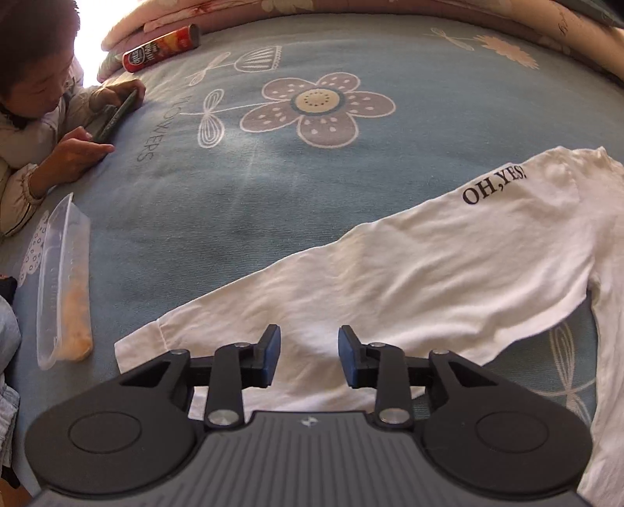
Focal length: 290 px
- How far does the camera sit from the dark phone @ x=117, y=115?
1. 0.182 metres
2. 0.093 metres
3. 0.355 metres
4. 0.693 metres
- 3
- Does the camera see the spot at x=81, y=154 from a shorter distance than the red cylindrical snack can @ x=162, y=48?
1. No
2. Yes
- 2
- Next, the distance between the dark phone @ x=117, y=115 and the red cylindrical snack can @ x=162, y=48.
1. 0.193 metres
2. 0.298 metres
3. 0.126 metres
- 2
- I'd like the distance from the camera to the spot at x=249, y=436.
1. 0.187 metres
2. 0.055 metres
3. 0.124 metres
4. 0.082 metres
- 2
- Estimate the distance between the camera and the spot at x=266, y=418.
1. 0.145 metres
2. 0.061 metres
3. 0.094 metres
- 2
